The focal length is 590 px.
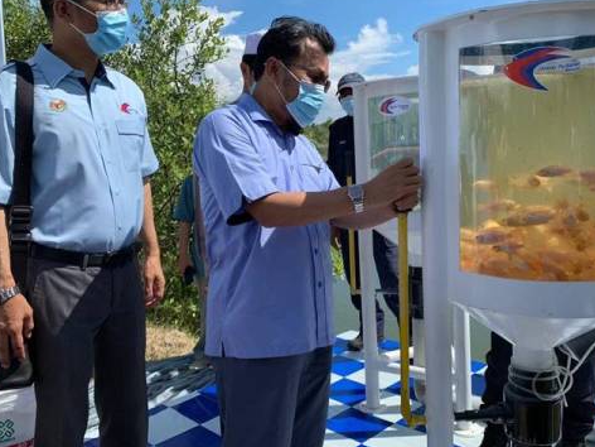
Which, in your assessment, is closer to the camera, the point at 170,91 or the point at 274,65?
the point at 274,65

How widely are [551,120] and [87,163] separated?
52.7 inches

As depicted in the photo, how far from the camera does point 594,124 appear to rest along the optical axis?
1.34 meters

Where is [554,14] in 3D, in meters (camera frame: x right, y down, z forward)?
(0.58, -0.47, 1.30)

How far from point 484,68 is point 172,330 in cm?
471

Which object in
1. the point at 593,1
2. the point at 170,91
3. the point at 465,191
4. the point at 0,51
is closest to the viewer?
the point at 593,1

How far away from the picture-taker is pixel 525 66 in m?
1.34

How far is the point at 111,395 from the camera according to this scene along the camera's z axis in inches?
84.1

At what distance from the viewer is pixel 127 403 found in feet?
7.07

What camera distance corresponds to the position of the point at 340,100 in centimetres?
390

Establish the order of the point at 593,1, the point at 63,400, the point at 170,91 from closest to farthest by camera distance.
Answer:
the point at 593,1, the point at 63,400, the point at 170,91

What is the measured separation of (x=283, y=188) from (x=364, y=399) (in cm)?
195

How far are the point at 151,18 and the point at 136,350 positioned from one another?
4.85 metres

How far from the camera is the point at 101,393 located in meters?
2.14

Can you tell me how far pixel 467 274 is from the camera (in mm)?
1498

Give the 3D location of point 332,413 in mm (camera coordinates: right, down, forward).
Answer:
(181, 982, 3104)

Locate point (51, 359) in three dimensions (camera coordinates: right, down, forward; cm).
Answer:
(-74, 41, 184)

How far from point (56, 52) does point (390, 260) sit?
96.0 inches

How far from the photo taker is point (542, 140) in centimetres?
136

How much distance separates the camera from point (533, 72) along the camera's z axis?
1.34 meters

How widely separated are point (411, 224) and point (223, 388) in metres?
1.19

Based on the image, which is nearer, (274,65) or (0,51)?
(274,65)

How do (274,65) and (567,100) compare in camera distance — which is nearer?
(567,100)
